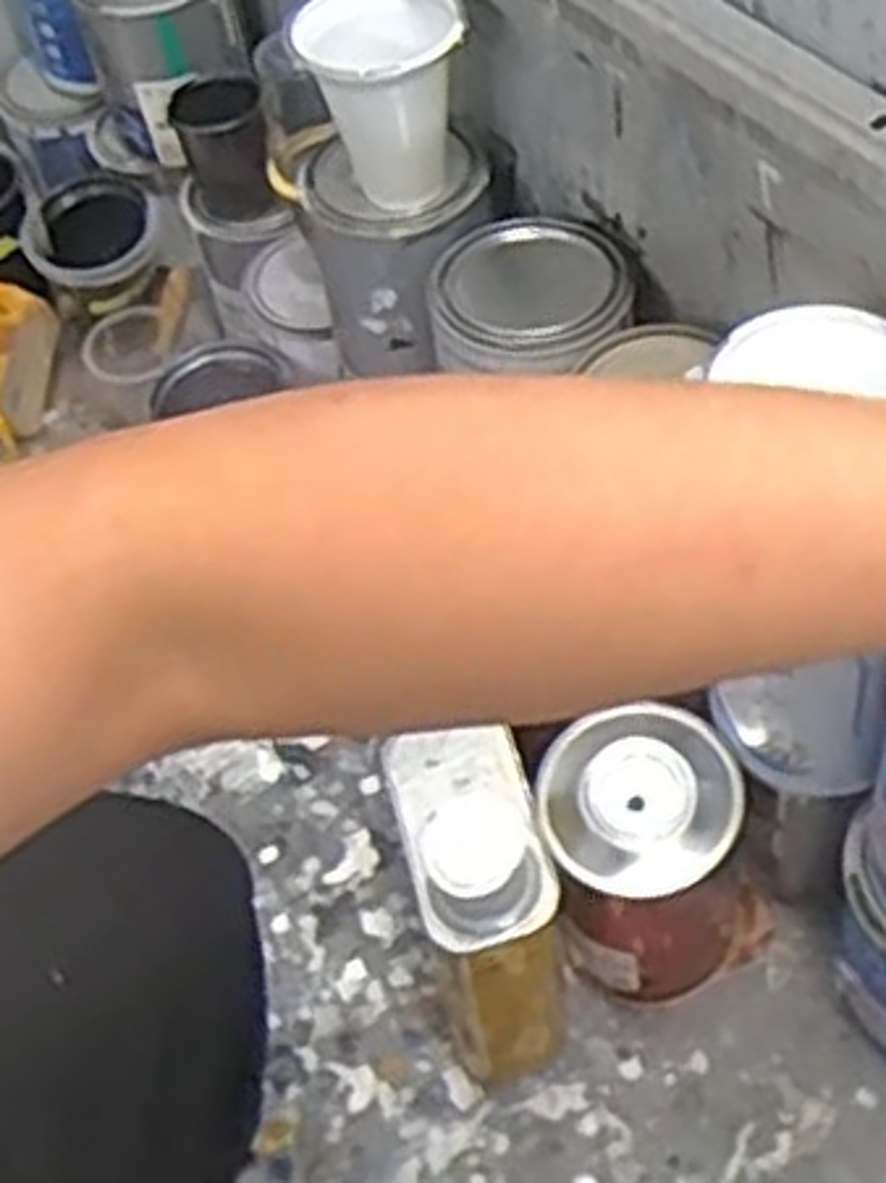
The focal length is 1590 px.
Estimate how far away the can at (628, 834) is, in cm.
81.2
